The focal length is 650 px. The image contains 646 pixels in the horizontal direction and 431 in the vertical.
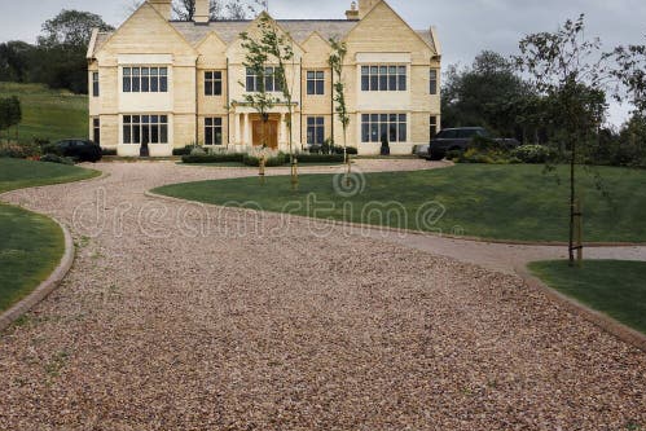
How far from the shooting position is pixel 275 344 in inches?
316

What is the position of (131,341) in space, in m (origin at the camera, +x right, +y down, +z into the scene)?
(-2.41, 1.57, 8.01)

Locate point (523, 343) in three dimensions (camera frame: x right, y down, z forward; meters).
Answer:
(2.54, 1.63, 8.58)

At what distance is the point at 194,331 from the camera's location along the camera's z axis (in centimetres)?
848

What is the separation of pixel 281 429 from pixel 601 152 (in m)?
11.1

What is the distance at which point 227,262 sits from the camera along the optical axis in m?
13.2

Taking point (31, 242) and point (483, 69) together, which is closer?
point (31, 242)

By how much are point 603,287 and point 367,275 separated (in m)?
4.07

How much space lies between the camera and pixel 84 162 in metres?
42.1

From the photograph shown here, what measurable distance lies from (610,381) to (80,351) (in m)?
5.98

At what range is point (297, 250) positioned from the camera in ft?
48.5

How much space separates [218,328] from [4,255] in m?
6.02

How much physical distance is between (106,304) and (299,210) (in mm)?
11970

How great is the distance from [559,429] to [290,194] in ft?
61.2

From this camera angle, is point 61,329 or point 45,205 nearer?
point 61,329

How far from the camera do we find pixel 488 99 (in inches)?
2682

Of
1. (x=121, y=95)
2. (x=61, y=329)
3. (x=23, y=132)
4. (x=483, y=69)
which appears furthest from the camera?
(x=483, y=69)

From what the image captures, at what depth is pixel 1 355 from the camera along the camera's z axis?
7.33 m

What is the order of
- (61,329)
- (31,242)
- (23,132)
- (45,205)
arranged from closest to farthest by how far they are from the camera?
(61,329)
(31,242)
(45,205)
(23,132)

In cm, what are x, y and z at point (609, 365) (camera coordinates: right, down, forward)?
(329, 173, 788)

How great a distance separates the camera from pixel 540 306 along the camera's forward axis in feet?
34.6

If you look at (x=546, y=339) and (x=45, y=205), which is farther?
(x=45, y=205)

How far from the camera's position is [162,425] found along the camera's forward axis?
18.5ft
